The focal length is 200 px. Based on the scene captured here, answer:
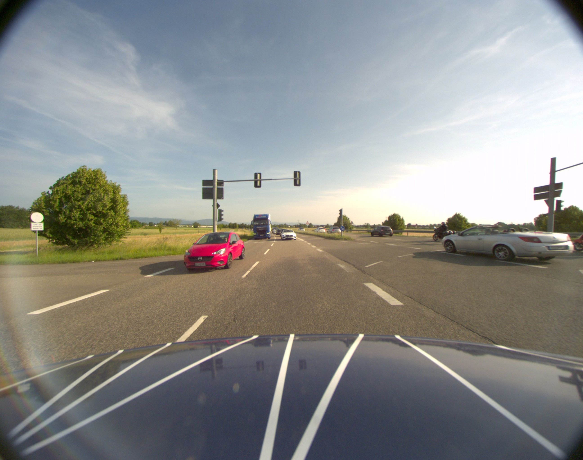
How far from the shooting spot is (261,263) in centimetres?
984

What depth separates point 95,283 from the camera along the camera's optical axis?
7.15 meters

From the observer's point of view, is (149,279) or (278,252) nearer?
(149,279)

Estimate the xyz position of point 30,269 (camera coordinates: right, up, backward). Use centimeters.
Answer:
(-1297, -183, -1014)

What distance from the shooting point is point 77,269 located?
386 inches

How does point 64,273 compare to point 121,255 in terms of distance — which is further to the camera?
point 121,255

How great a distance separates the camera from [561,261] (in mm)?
6197

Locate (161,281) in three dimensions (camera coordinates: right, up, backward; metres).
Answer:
(-4.59, -1.71, -7.18)

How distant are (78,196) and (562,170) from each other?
38.9 meters

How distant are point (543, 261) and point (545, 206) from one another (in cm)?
1981

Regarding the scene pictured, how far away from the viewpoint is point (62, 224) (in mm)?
14274

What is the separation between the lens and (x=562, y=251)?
20.2 ft

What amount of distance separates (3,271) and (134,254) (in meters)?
5.11

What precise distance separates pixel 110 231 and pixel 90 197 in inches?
108

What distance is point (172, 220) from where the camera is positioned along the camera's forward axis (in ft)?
159

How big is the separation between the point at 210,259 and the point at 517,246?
10989 millimetres

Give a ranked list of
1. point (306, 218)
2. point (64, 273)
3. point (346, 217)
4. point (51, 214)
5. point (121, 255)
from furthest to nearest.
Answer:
point (346, 217) > point (306, 218) > point (51, 214) > point (121, 255) > point (64, 273)

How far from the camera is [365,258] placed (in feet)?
34.1

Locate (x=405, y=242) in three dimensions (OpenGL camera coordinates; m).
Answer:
(10.18, -0.92, -18.42)

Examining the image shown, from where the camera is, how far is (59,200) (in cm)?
1519

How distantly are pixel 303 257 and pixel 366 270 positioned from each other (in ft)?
14.1

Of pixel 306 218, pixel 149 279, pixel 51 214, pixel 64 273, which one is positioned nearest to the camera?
pixel 149 279

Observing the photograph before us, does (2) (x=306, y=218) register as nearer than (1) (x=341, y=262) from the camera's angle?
No
